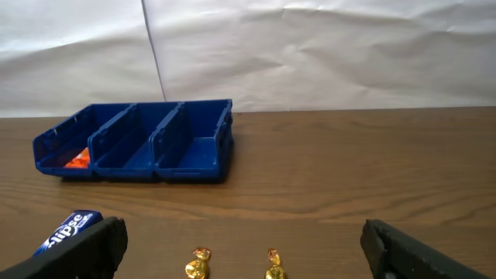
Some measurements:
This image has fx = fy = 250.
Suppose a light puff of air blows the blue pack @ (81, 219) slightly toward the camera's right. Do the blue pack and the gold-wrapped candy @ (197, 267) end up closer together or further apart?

closer together

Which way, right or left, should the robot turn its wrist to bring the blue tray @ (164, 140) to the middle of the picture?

left

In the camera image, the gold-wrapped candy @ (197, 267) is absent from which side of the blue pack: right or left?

left

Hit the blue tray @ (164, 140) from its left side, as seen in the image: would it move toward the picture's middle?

yes

